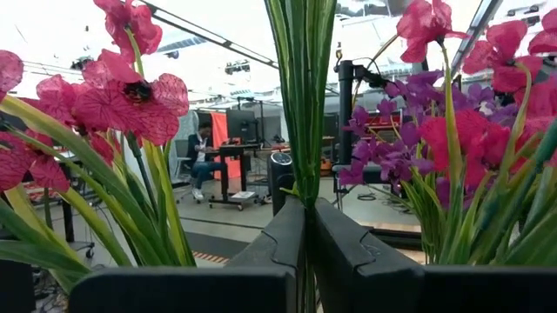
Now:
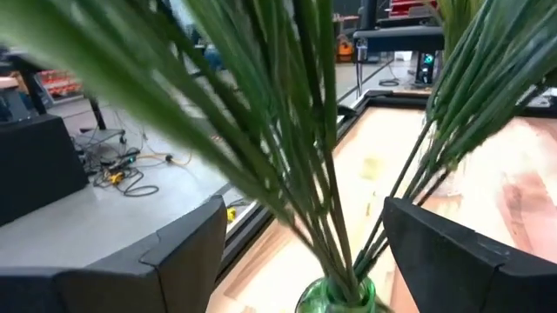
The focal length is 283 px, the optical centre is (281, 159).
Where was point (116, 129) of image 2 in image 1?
[85, 241]
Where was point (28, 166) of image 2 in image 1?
out of view
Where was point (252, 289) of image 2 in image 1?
out of view
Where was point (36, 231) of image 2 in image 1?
out of view
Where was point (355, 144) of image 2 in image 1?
hidden
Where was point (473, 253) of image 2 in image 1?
on the gripper
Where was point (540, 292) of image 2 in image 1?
on the gripper
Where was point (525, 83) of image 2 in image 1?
moved
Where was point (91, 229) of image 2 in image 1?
out of view
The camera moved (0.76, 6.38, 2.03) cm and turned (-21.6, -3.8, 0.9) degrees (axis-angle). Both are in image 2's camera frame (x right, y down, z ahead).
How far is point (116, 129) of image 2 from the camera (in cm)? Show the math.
Same point in image 1: (85, 241)
Lens distortion: small
With the camera's turn undone = (85, 241) rotated by (21.6, 3.8, -0.9) degrees = (118, 134)
Disparity in y = 134 - 129 = 5 px, too small to triangulate
Depth: about 320.5 cm
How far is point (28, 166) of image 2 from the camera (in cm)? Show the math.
Same point in image 1: out of view, so can't triangulate
Depth: about 187.9 cm
